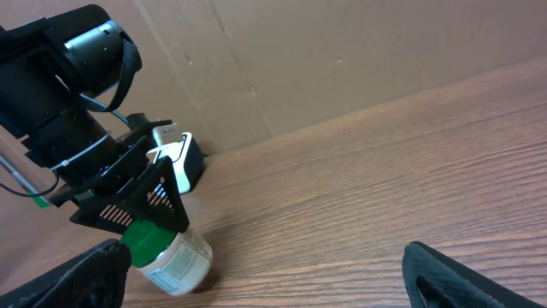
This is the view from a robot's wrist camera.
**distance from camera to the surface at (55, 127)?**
22.6 cm

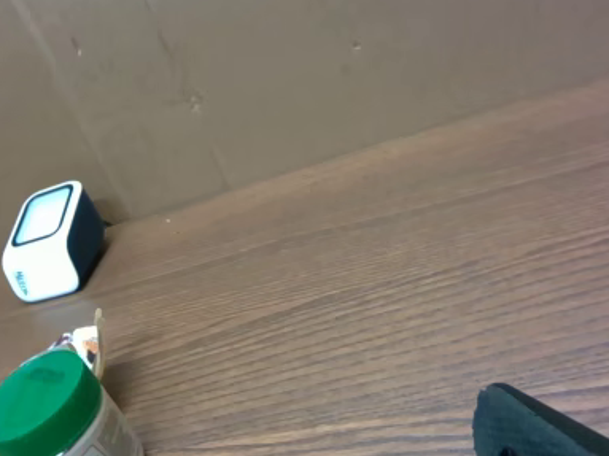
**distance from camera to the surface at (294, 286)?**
43.2 cm

